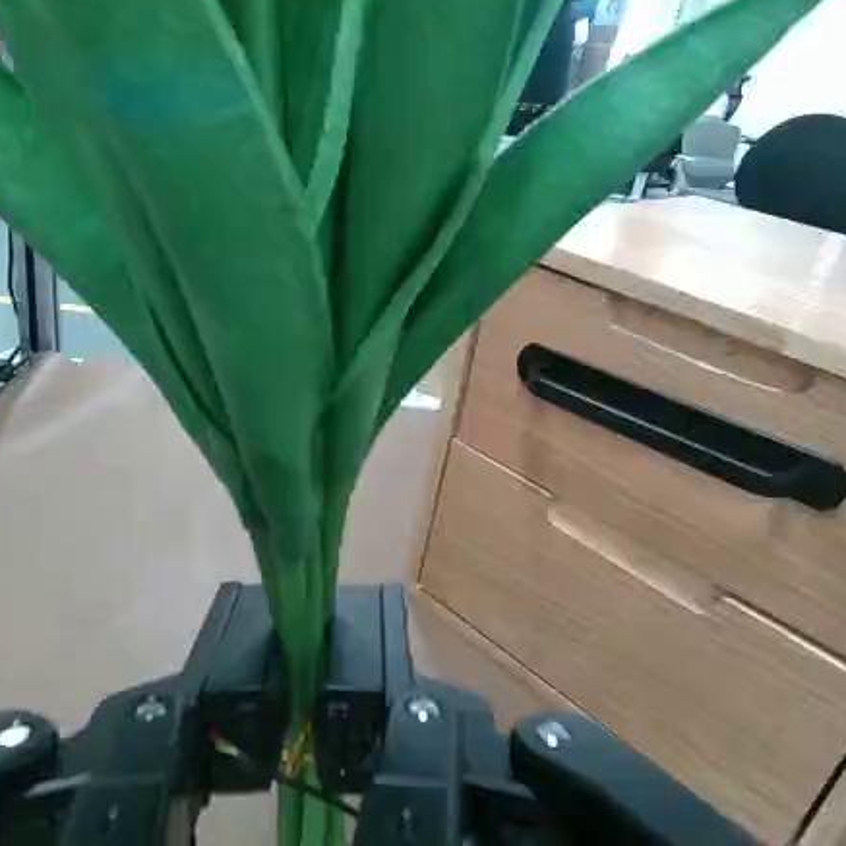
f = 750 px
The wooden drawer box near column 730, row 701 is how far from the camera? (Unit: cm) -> 46.0 cm
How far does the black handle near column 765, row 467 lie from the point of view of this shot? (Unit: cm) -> 39.4 cm
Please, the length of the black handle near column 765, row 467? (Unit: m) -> 0.200 m
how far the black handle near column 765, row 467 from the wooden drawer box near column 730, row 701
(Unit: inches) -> 6.6 in
